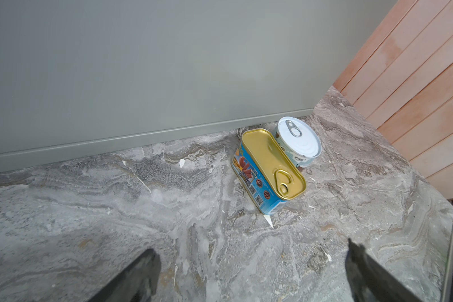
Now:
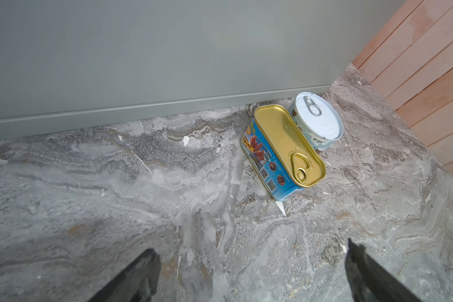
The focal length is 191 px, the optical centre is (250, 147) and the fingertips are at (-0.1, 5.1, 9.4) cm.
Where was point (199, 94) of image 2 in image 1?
[194, 122]
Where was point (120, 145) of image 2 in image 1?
[124, 169]
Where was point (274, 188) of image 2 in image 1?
[261, 203]
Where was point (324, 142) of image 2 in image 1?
[305, 160]
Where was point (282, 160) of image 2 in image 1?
[266, 177]
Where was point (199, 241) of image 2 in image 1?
[194, 252]
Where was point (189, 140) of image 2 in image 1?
[184, 162]
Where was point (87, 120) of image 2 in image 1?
[95, 148]
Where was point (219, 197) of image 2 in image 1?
[212, 212]
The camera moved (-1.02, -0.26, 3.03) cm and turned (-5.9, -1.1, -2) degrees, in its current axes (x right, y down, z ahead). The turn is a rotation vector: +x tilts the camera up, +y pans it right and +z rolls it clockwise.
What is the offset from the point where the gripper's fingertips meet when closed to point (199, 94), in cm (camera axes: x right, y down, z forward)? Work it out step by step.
In image 1: (194, 122)
Lens distortion: small
With the camera's turn undone = (194, 122) rotated by (5.9, 1.1, 2) degrees = (198, 100)
Parallax in y = 100 - 94 = 6 px, too small to triangulate
Estimated depth ~ 22.5 cm
Right of the camera ~ -6.0 cm
Down from the camera ~ -5.9 cm
Offset = (right, down, depth) - fingertips = (-6.0, -5.9, 22.5) - (-0.1, 5.1, 9.4) = (-5.9, -11.0, 13.1) cm
Between the fingers? no
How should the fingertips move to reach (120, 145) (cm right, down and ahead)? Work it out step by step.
In image 1: (124, 169)
Lens distortion: small, but non-square pixels can throw off triangulation
Estimated depth ~ 18.5 cm
Right of the camera = (x - centre x) * depth / focal length = (120 - 250) * 18.5 / 191 = -12.6 cm
Down from the camera = (y - centre y) * depth / focal length = (145 - 147) * 18.5 / 191 = -0.2 cm
Offset = (right, down, depth) - fingertips = (-12.6, -0.2, 18.5) - (-0.1, 5.1, 9.4) = (-12.5, -5.3, 9.1) cm
Between the fingers? no
